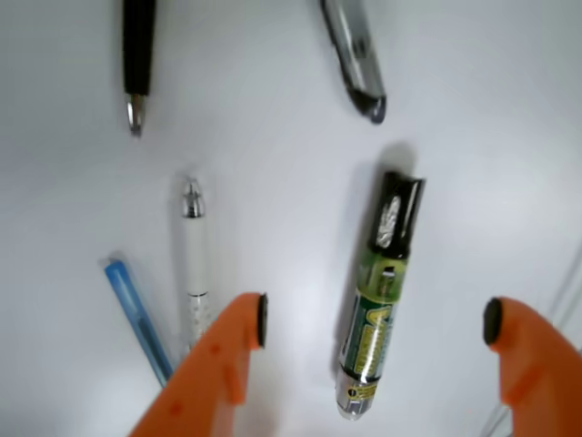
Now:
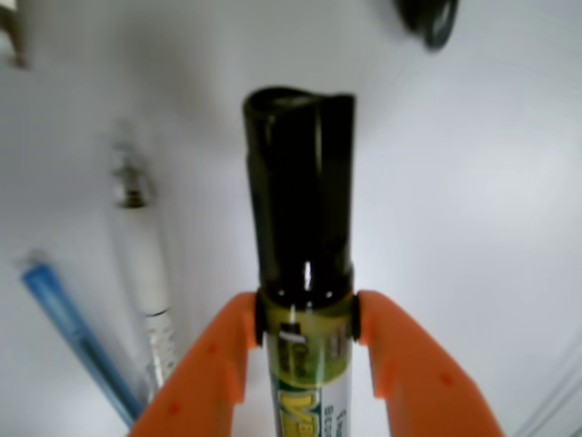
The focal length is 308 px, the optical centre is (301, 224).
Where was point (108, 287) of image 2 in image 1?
[167, 277]
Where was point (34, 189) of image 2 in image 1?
[124, 206]
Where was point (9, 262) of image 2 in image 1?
[95, 259]
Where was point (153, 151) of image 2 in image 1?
[209, 181]
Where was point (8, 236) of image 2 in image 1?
[99, 239]
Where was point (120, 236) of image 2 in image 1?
[180, 239]
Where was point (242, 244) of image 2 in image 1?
[265, 245]
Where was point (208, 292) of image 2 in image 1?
[239, 281]
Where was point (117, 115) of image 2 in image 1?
[189, 158]
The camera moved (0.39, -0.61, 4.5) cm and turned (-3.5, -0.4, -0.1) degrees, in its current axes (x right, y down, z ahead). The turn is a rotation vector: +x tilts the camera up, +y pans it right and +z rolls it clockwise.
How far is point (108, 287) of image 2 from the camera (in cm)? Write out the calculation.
Match in image 1: (167, 277)
Lens distortion: small
Corrected for the turn = (167, 277) rotated by (3.5, 0.4, 0.1) degrees = (171, 257)
Disparity in x = 171 − 108 = 63 px
Pixels from centre = 171 − 301 = -130 px
Depth = (focal length × move right − pixels from centre × move ahead) / disparity = (308 × 0.39 − (-130) × 4.5) / 63 = (120.12 − (-585)) / 63 = 705.12 / 63 = 11.2 cm
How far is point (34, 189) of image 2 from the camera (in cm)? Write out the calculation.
Match in image 1: (124, 206)
Lens distortion: small
Corrected for the turn = (124, 206) rotated by (3.5, 0.4, 0.1) degrees = (126, 187)
Disparity in x = 126 − 34 = 92 px
Pixels from centre = 126 − 301 = -175 px
Depth = (focal length × move right − pixels from centre × move ahead) / disparity = (308 × 0.39 − (-175) × 4.5) / 92 = (120.12 − (-787.5)) / 92 = 907.62 / 92 = 9.9 cm
